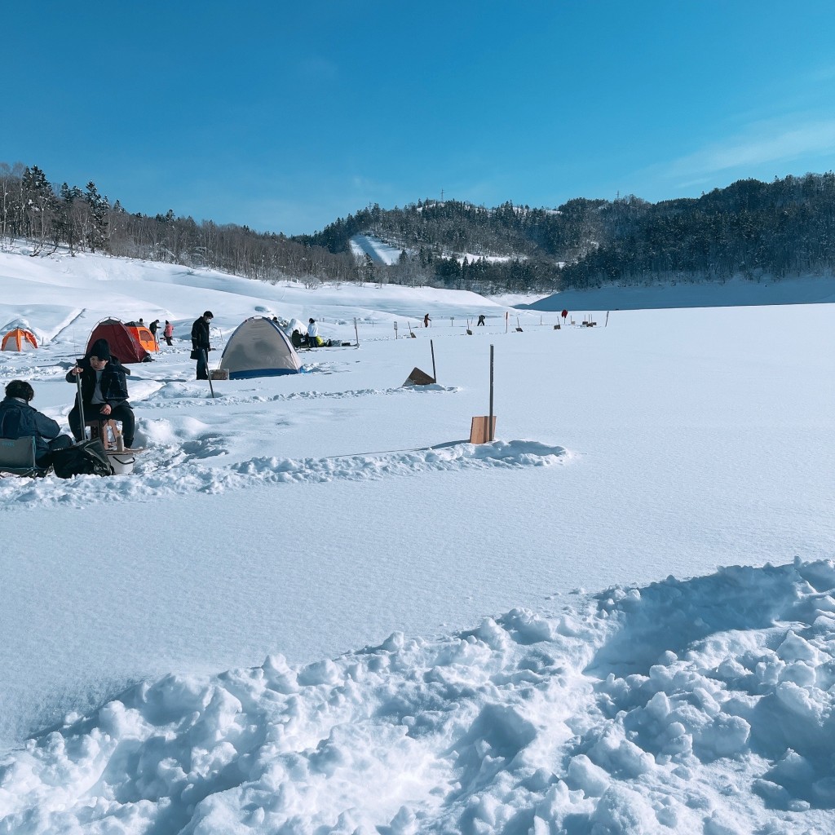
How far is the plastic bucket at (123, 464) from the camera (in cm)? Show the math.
Edges: (108, 459), (135, 459)
Actual size ≈ 28.1 cm
Apparent size = 135 - 108 = 27 px
Focal length ≈ 590 px
Depth = focal length × actual size / apparent size = 590 × 28.1 / 27 = 614.0 cm
